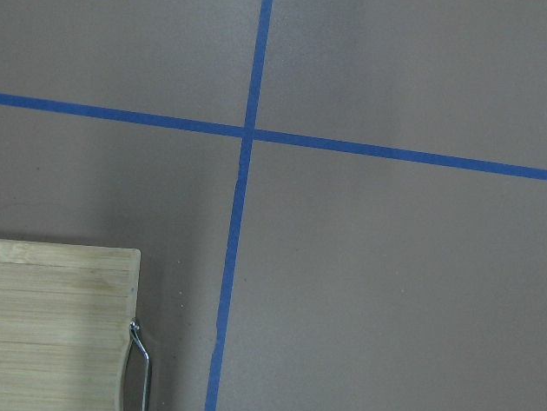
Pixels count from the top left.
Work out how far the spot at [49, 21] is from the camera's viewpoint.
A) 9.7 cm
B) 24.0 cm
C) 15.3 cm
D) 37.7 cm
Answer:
D) 37.7 cm
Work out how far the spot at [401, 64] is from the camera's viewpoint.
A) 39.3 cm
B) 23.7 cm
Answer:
A) 39.3 cm
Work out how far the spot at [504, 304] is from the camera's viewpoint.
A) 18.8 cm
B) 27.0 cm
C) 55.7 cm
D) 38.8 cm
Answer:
D) 38.8 cm
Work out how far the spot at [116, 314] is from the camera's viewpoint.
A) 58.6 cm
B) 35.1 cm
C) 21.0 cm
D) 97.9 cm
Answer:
B) 35.1 cm
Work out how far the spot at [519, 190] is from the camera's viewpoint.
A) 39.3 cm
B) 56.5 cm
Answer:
A) 39.3 cm
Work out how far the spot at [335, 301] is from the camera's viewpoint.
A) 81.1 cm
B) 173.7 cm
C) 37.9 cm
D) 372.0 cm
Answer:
C) 37.9 cm
